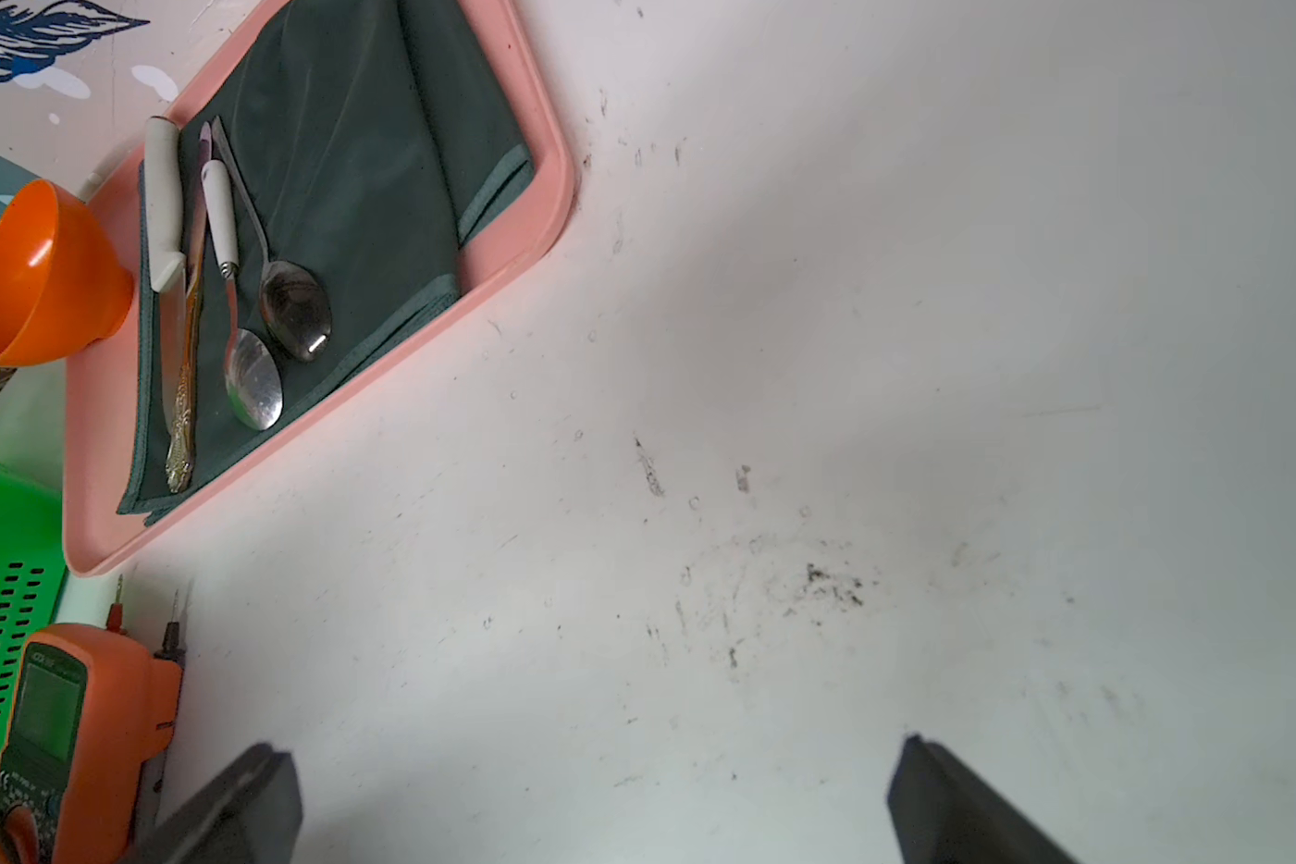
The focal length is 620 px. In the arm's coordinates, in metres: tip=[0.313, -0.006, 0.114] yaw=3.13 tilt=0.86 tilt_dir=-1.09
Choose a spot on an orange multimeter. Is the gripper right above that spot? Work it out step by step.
Orange multimeter: pixel (95, 699)
Spot straight below the gripper: (763, 692)
Offset right in the picture ≈ -0.290 m
Offset up in the picture ≈ -0.019 m
Picture right, in the arm's axes = (cos(yaw), sin(yaw)) = (cos(3.13), sin(3.13)) = (-1.000, 0.012)
Picture up, in the arm's axes = (-sin(yaw), cos(yaw)) = (-0.012, -1.000)
Move = offset right · picture right + offset up · picture up = -0.290 · (-1.000, 0.012) + (-0.019) · (-0.012, -1.000) = (0.290, 0.016) m
Goal = tip + move = (0.313, -0.006) + (0.290, 0.016) = (0.603, 0.010) m
Distance to move = √(0.290² + 0.016²) = 0.290 m
Lined up (within 0.02 m)? 0.290 ≥ 0.02, so no
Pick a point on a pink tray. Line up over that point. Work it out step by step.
Pink tray: pixel (101, 534)
Spot straight below the gripper: (763, 692)
Offset right in the picture ≈ -0.399 m
Offset up in the picture ≈ 0.057 m
Picture right, in the arm's axes = (cos(yaw), sin(yaw)) = (cos(3.13), sin(3.13)) = (-1.000, 0.012)
Picture up, in the arm's axes = (-sin(yaw), cos(yaw)) = (-0.012, -1.000)
Move = offset right · picture right + offset up · picture up = -0.399 · (-1.000, 0.012) + 0.057 · (-0.012, -1.000) = (0.398, -0.062) m
Goal = tip + move = (0.313, -0.006) + (0.398, -0.062) = (0.711, -0.068) m
Distance to move = √(0.398² + (-0.062)²) = 0.403 m
Already lined up (within 0.02 m)? 0.403 ≥ 0.02, so no
